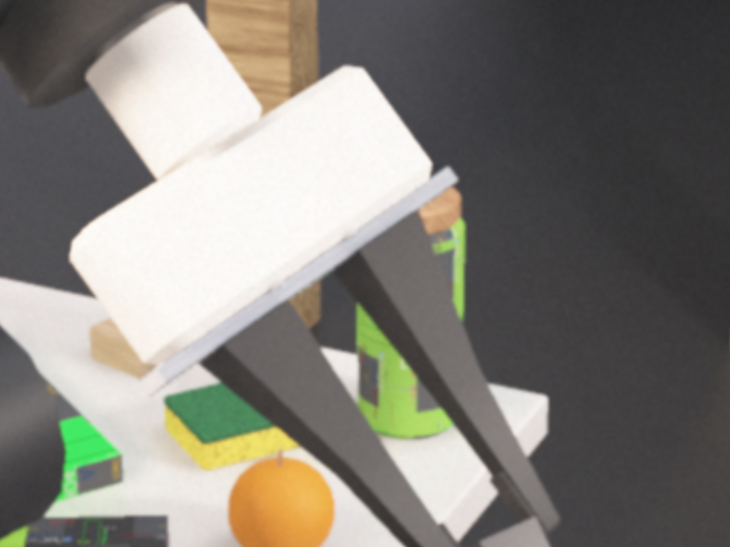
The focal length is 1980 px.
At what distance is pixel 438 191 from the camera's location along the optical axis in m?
0.660

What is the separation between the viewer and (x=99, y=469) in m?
1.169

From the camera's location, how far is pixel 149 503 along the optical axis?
116.0 centimetres

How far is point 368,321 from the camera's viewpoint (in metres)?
1.206

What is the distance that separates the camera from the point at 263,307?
0.614 metres
